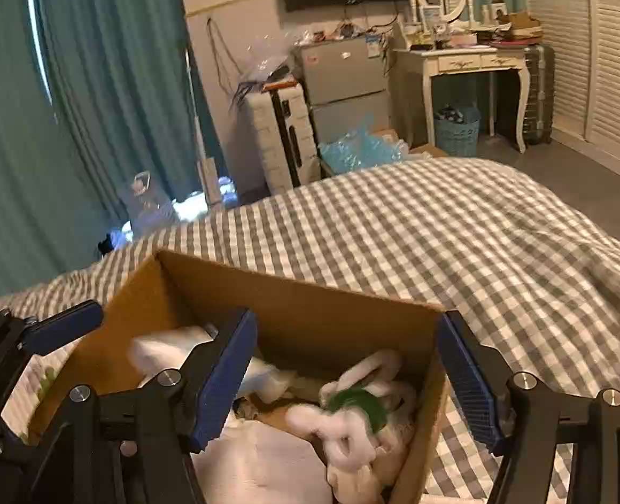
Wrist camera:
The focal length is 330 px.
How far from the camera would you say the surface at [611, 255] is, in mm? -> around 201 mm
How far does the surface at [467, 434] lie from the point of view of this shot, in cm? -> around 19.6 cm
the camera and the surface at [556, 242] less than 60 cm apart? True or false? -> true
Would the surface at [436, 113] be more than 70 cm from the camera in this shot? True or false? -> true
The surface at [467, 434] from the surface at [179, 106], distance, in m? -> around 2.015 m
